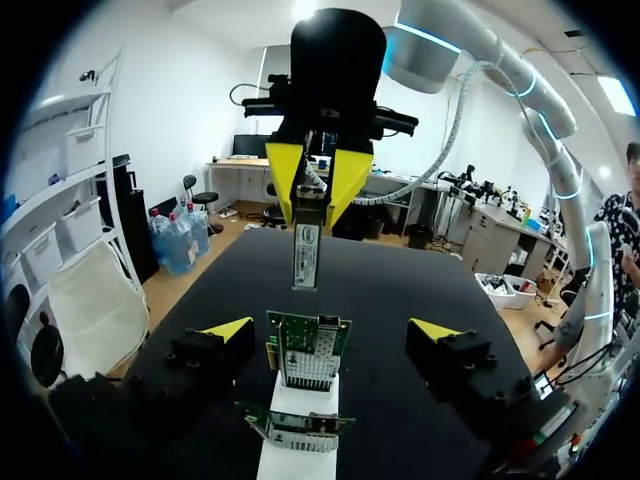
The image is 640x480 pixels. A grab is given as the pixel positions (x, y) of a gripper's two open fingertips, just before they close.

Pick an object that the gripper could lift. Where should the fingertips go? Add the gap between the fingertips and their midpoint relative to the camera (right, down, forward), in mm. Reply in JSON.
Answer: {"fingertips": [[260, 326], [355, 345]], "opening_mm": 82, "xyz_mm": [-19, 77, 162]}

